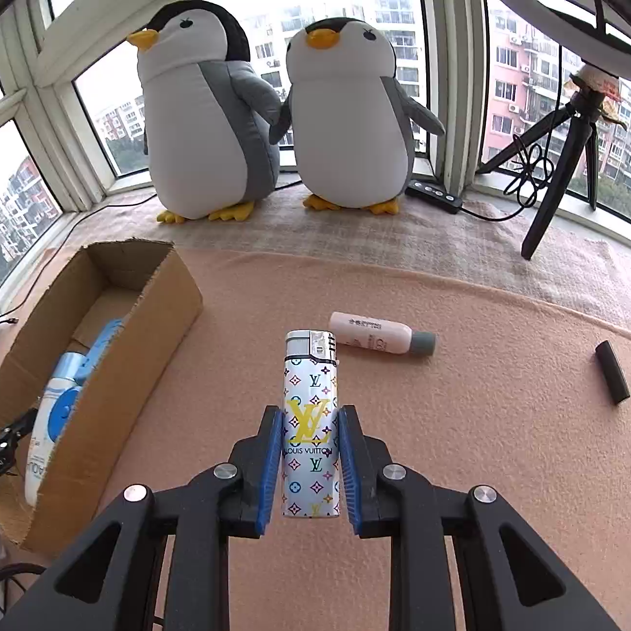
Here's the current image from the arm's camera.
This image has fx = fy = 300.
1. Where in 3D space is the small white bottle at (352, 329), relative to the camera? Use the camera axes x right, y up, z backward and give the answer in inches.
(1.1, 0.2, -7.6)
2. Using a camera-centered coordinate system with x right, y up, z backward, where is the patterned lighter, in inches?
(0.0, -2.0, -4.0)
